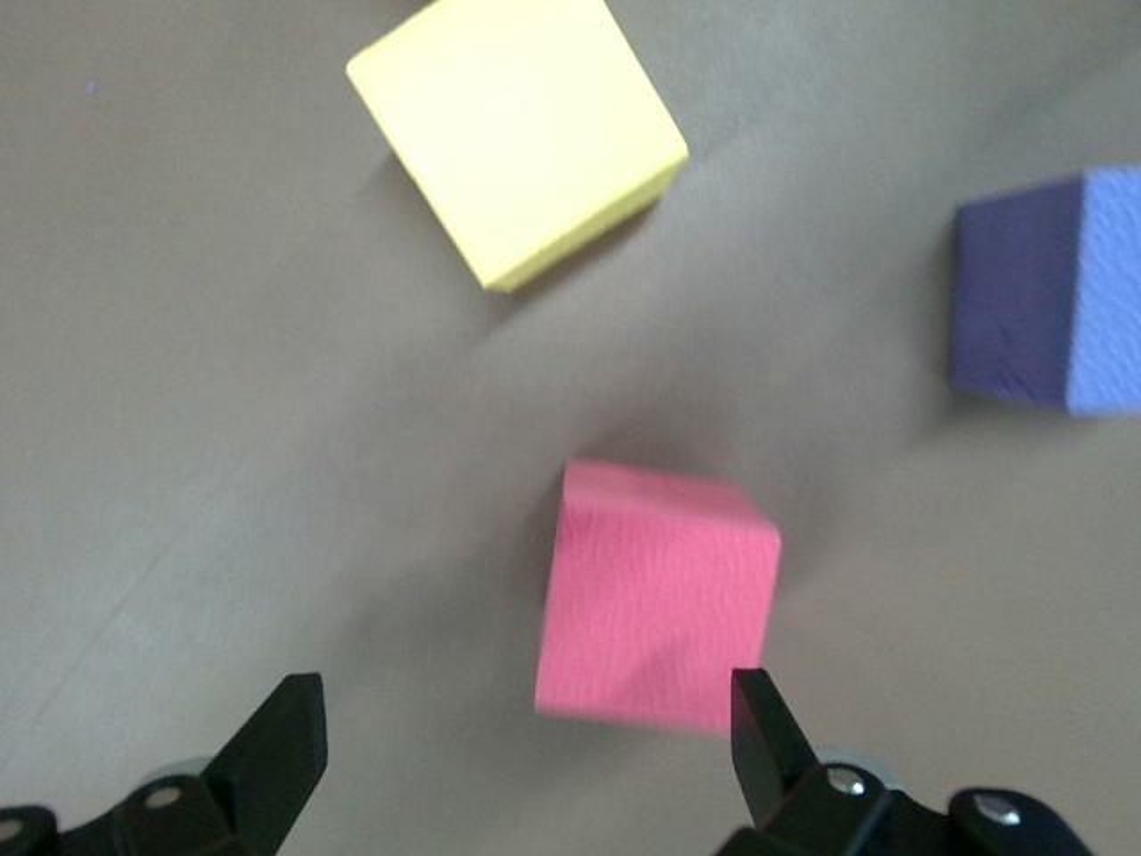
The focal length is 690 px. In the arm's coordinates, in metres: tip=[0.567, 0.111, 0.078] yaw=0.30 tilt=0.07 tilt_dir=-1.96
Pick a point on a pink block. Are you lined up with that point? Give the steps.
Pink block: at (664, 575)
Where the gripper would land: (538, 629)
Offset right in the picture ≈ 0.035 m
Offset up in the picture ≈ 0.015 m
Picture right, in the arm's axes = (cos(yaw), sin(yaw)) = (cos(0.30), sin(0.30)) = (0.955, 0.296)
Picture up, in the arm's axes = (-sin(yaw), cos(yaw)) = (-0.296, 0.955)
Move = offset right × picture right + offset up × picture up = 0.035 × (0.955, 0.296) + 0.015 × (-0.296, 0.955) = (0.029, 0.025) m
Target = tip + move = (0.567, 0.111) + (0.029, 0.025) = (0.596, 0.136) m
Length of the move = √(0.029² + 0.025²) = 0.038 m
Lined up (within 0.02 m)? 0.038 ≥ 0.02, so no
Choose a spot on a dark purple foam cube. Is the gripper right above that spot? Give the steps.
Dark purple foam cube: at (1047, 266)
Where the gripper would land: (538, 629)
Offset right in the picture ≈ 0.135 m
Offset up in the picture ≈ 0.097 m
Picture right, in the arm's axes = (cos(yaw), sin(yaw)) = (cos(0.30), sin(0.30)) = (0.955, 0.296)
Picture up, in the arm's axes = (-sin(yaw), cos(yaw)) = (-0.296, 0.955)
Move = offset right × picture right + offset up × picture up = 0.135 × (0.955, 0.296) + 0.097 × (-0.296, 0.955) = (0.100, 0.133) m
Target = tip + move = (0.567, 0.111) + (0.100, 0.133) = (0.667, 0.244) m
Length of the move = √(0.100² + 0.133²) = 0.166 m
Lined up (within 0.02 m)? 0.166 ≥ 0.02, so no
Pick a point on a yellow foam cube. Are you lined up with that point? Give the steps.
Yellow foam cube: at (521, 111)
Where the gripper would land: (538, 629)
Offset right in the picture ≈ 0.000 m
Offset up in the picture ≈ 0.135 m
Picture right, in the arm's axes = (cos(yaw), sin(yaw)) = (cos(0.30), sin(0.30)) = (0.955, 0.296)
Picture up, in the arm's axes = (-sin(yaw), cos(yaw)) = (-0.296, 0.955)
Move = offset right × picture right + offset up × picture up = 0.000 × (0.955, 0.296) + 0.135 × (-0.296, 0.955) = (-0.040, 0.129) m
Target = tip + move = (0.567, 0.111) + (-0.040, 0.129) = (0.527, 0.240) m
Length of the move = √((-0.040)² + 0.129²) = 0.135 m
Lined up (within 0.02 m)? 0.135 ≥ 0.02, so no
